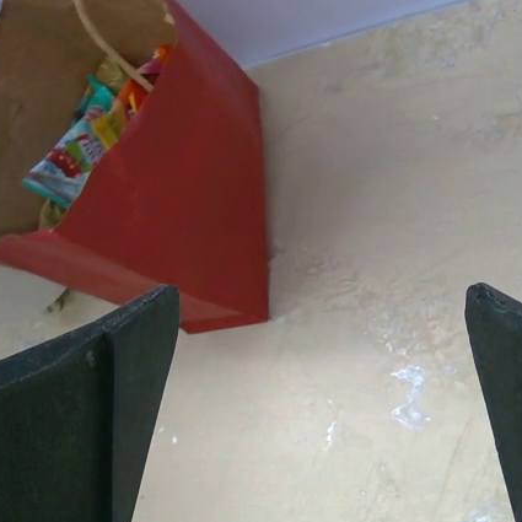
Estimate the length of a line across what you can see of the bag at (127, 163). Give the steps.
Real size ~ 25.6 cm
Opposite edges: (83, 290), (181, 9)
Apparent size = sqrt((181 - 83)**2 + (290 - 9)**2) = 298 px
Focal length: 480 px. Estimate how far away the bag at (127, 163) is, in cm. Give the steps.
Depth = focal length * real size / apparent size = 480 * 25.6 / 298 = 41.2 cm
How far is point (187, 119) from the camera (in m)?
0.38
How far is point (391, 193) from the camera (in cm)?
53.3
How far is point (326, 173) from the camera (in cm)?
56.8
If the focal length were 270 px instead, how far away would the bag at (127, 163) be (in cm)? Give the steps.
Depth = focal length * real size / apparent size = 270 * 25.6 / 298 = 23.2 cm
